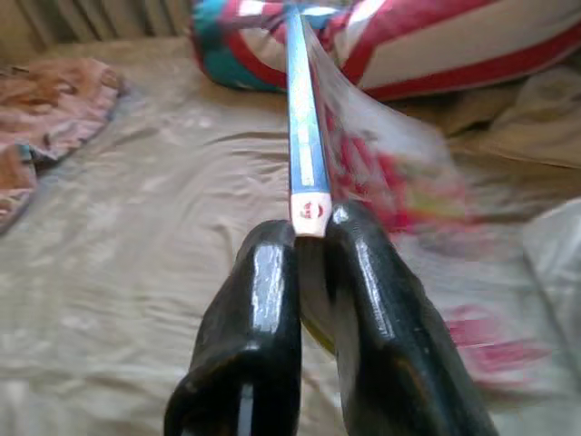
Query: Please tell me the depth of point <169, 376> as seen from the camera. Answer in centimetres. Number only.
Result: 40.5
Query: Need to know if point <123, 204> is further from the camera than point <160, 290>. Reply YES or NO.
Result: YES
Query: Estimate the depth separation of point <226, 126> relative to point <99, 211>. Answer in centimetres. Number only.
Result: 16.6
Query: How far would I have to move to get from point <123, 204> to point <160, 290> in a straight line, in centimetres? Number only.
Result: 23.7
Query: Camera distance of point <95, 343>, in centimetres? Number only.
Result: 45.5
Query: Any idea how far point <226, 126> is from point <169, 376>, in centimetres? Number only.
Result: 56.9
